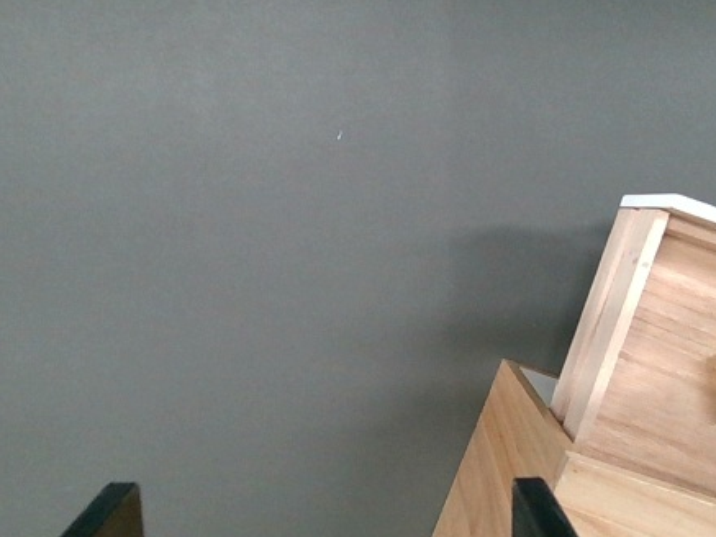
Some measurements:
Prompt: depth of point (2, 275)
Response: 597 mm.

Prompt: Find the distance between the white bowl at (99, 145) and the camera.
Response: There isn't a white bowl in this view.

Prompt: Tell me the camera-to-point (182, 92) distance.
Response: 563 mm.

